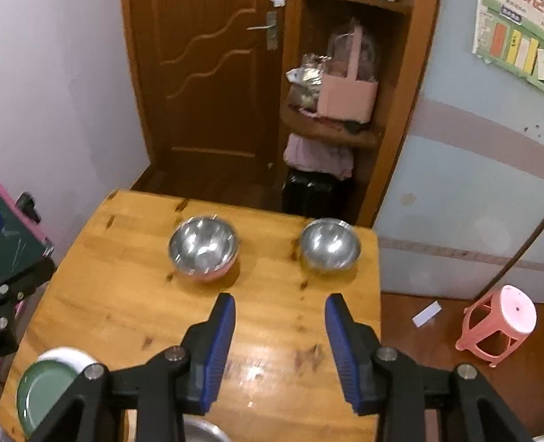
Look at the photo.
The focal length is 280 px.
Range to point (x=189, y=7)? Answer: 100.0 cm
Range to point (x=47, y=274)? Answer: 14.2 cm
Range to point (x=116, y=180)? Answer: 140.3 cm
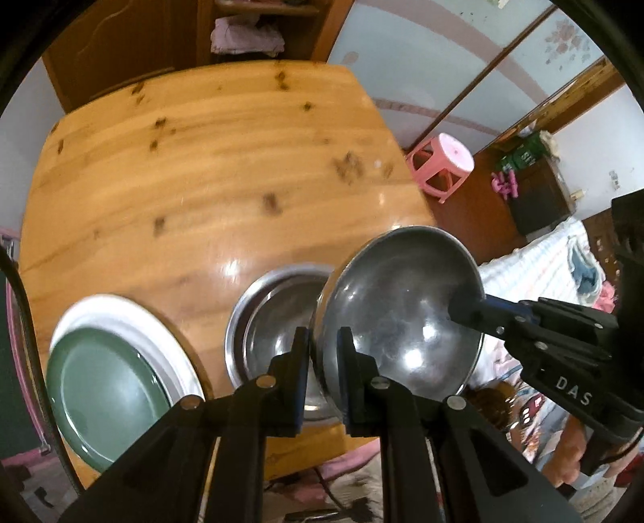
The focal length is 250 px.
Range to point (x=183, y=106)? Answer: 28.0 cm
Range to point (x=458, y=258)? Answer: 13.7 cm
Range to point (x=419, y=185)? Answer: 120.0 cm
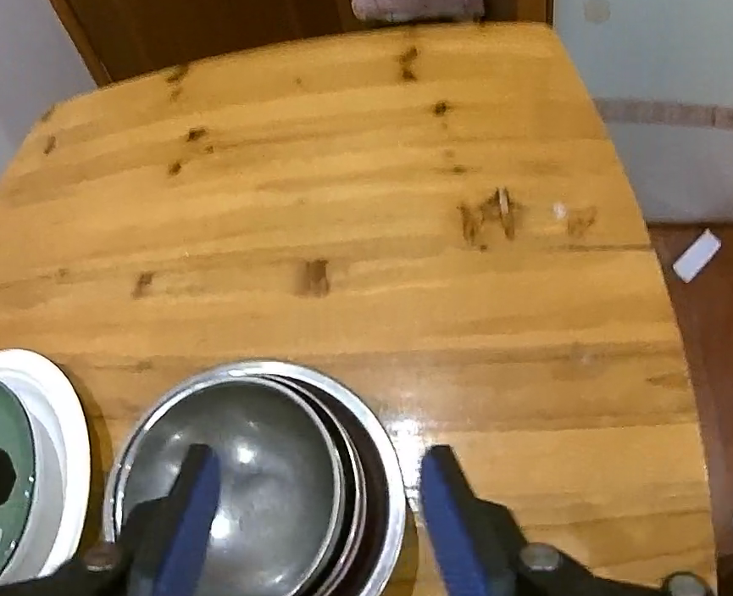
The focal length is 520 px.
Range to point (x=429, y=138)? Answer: 41.5 cm
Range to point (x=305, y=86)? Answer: 48.8 cm
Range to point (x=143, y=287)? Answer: 37.3 cm
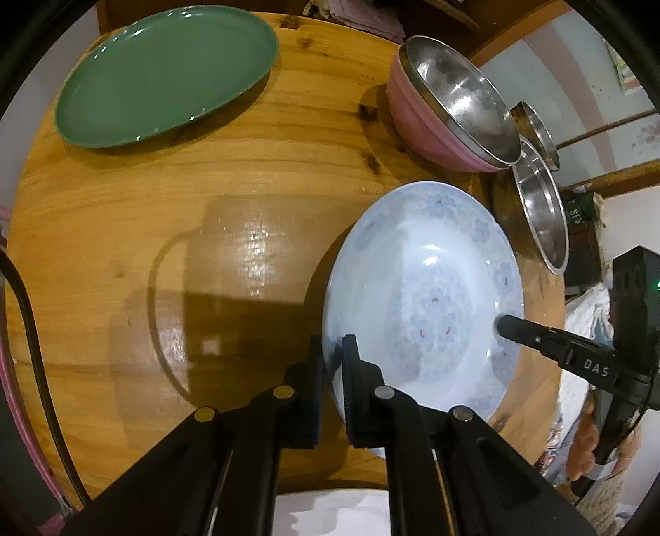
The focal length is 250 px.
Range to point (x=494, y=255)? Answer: 17.1 cm
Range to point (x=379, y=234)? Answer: 14.0 cm
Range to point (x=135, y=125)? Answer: 9.9 cm
